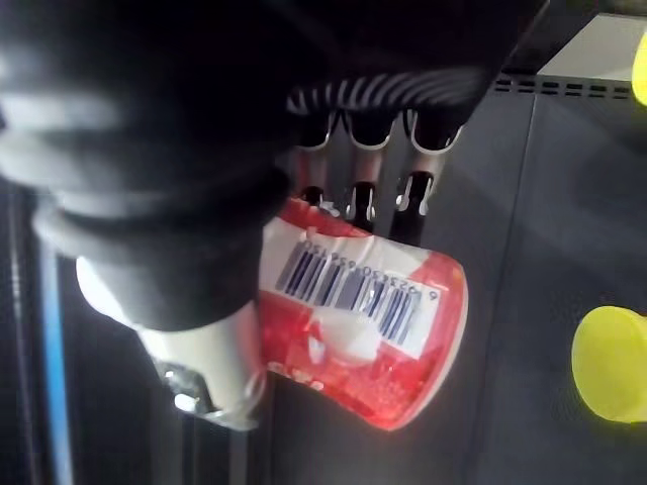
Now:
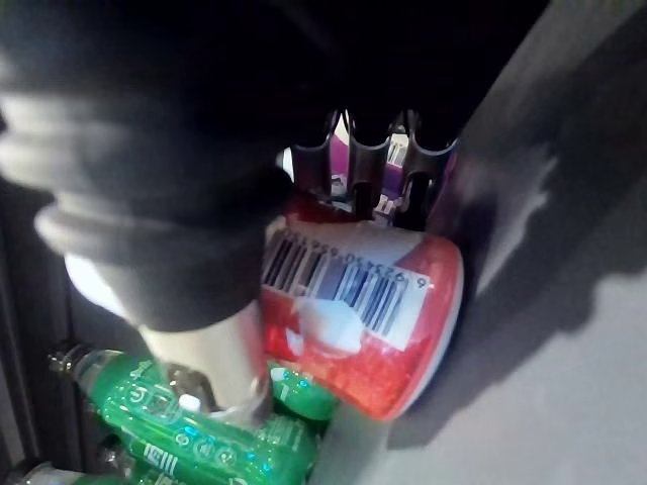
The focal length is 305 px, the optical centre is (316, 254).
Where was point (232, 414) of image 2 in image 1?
on the gripper
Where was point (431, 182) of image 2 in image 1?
on the gripper
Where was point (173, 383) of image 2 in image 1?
on the gripper
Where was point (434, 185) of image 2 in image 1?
on the gripper
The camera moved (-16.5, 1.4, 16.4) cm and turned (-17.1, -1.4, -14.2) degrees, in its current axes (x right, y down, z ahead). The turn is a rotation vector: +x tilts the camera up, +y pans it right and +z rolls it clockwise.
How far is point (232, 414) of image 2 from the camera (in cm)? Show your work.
Same point in image 1: it moves with the camera, so can't triangulate
Estimated depth ≈ 9.0 cm
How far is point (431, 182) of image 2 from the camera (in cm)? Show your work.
Same point in image 1: it moves with the camera, so can't triangulate
Estimated depth ≈ 11.9 cm
